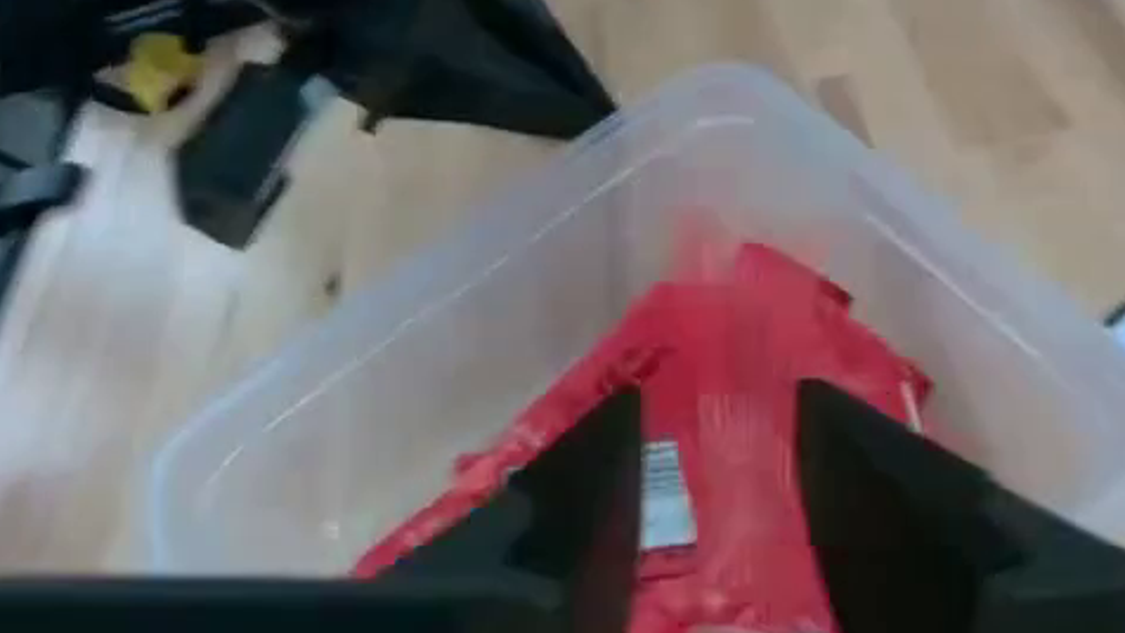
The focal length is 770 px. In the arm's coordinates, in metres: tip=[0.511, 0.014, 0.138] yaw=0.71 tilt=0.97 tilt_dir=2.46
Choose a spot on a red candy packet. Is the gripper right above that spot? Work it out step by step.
Red candy packet: pixel (717, 397)
Going straight down, the gripper lands at: (812, 604)
Offset right in the image: about -0.023 m
Offset up in the image: about 0.063 m
Image right, in the arm's axes = (cos(yaw), sin(yaw)) = (cos(0.71), sin(0.71)) = (0.758, 0.652)
Image up, in the arm's axes = (-sin(yaw), cos(yaw)) = (-0.652, 0.758)
Move = offset right * image right + offset up * image up = -0.023 * (0.758, 0.652) + 0.063 * (-0.652, 0.758) = (-0.059, 0.033) m
New position = tip + move = (0.511, 0.014) + (-0.059, 0.033) = (0.452, 0.047) m
Distance to move = sqrt((-0.059)^2 + 0.033^2) = 0.068 m
Lined up (within 0.02 m)? 0.068 >= 0.02, so no
